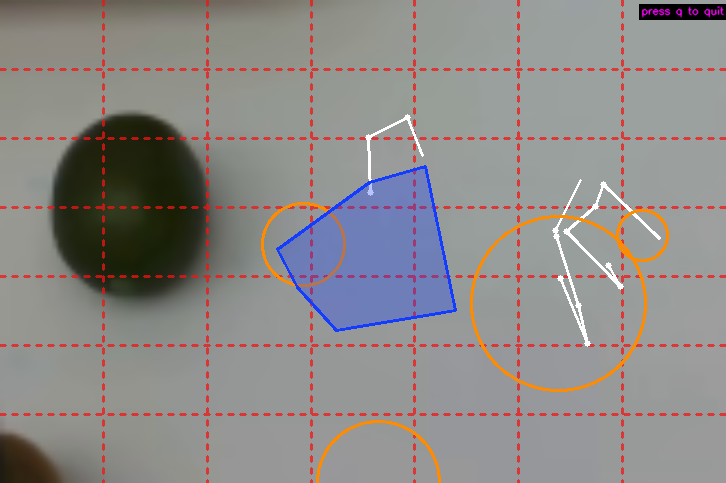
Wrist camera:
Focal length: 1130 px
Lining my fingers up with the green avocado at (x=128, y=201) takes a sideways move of 8.5 centimeters to the left.
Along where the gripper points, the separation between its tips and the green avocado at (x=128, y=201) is 26.2 centimeters.
